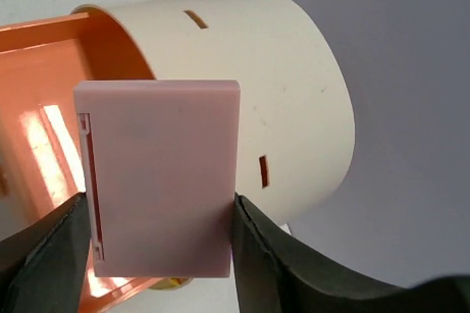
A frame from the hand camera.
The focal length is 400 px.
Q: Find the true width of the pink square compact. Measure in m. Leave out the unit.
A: 0.050
